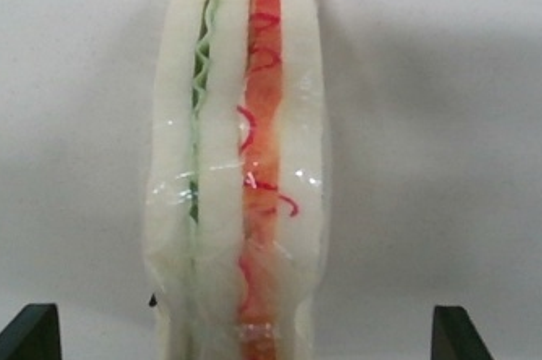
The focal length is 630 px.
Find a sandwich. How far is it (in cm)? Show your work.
Location: (237, 218)
Edge pixels: (143, 227), (328, 227)
Size in pixels = 328 − 143 = 185 px
Real size ≈ 4.9 cm
Distance = focal length × real size / size in pixels = 630 × 4.9 / 185 = 16.7 cm
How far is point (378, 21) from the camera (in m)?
0.221
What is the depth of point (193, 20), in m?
0.204
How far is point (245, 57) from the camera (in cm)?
19.2
